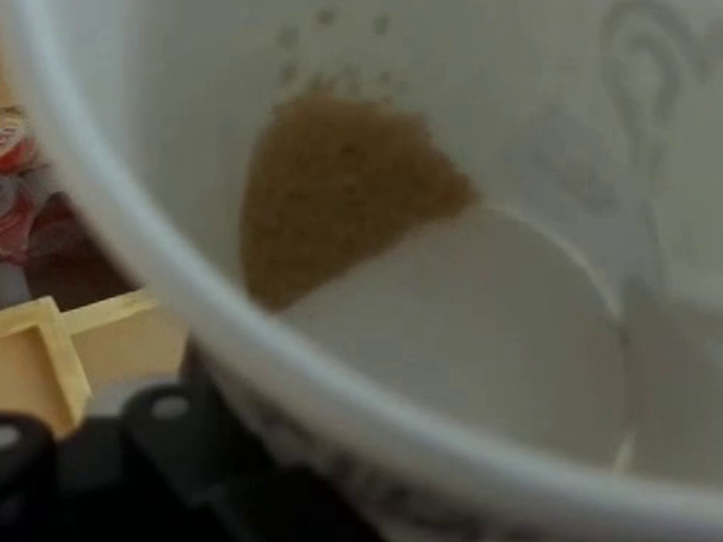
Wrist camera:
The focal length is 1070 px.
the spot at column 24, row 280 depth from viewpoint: 47.2 cm
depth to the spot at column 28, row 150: 43.9 cm
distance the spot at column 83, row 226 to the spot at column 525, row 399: 33.5 cm
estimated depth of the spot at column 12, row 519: 10.2 cm
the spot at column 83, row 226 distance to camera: 47.8 cm
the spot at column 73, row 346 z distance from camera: 33.5 cm
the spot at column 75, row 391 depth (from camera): 31.9 cm
